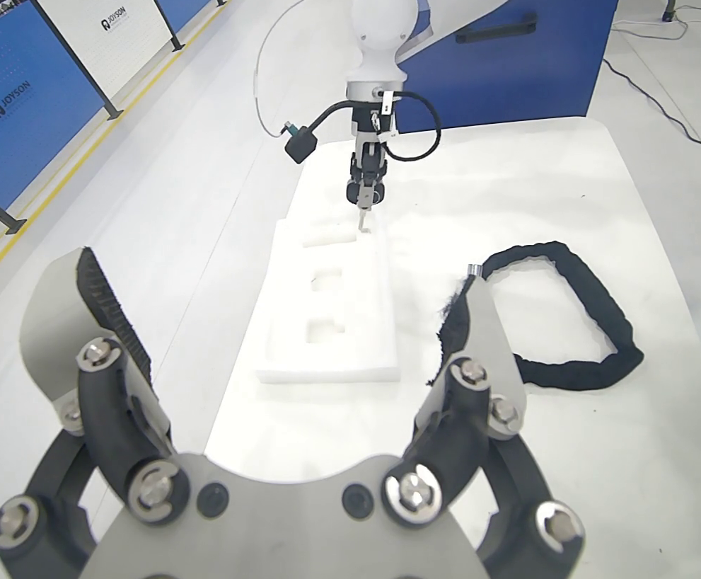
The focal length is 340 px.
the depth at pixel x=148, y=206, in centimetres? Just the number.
185.6
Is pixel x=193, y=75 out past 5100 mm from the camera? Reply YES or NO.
NO
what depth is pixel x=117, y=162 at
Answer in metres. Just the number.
2.254
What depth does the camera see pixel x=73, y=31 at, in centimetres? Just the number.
231.4
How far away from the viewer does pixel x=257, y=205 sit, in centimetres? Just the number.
167.1
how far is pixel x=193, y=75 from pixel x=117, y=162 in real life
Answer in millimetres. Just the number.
1296
